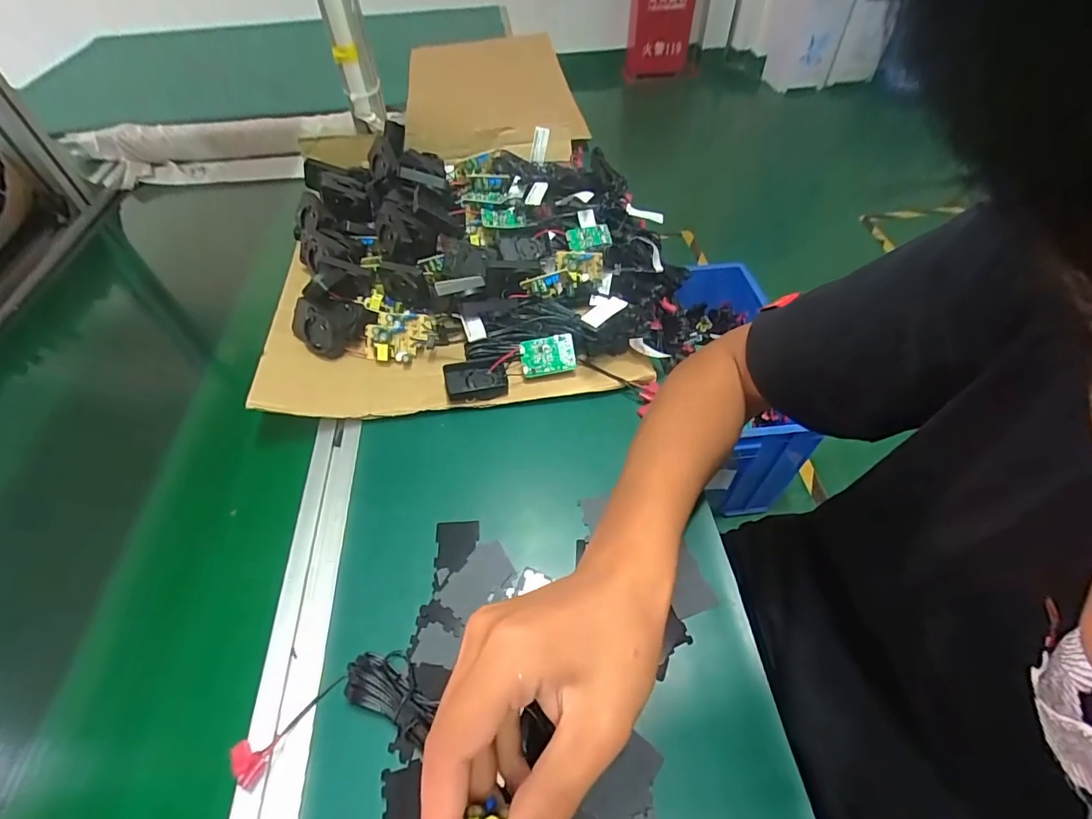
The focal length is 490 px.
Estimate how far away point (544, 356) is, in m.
0.481
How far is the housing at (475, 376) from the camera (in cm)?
48.5
